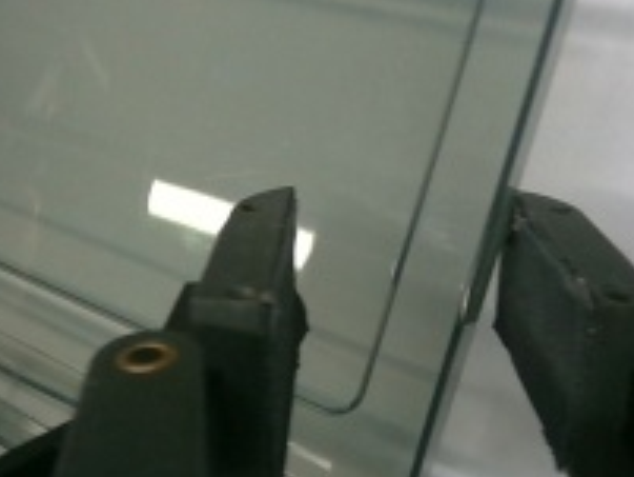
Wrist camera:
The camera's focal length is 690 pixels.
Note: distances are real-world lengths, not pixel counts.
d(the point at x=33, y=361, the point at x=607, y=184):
4.6 inches
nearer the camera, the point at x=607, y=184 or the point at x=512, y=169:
The point at x=512, y=169
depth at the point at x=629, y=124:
5.3 inches
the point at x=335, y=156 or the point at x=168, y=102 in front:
The point at x=335, y=156
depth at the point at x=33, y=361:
5.4 inches
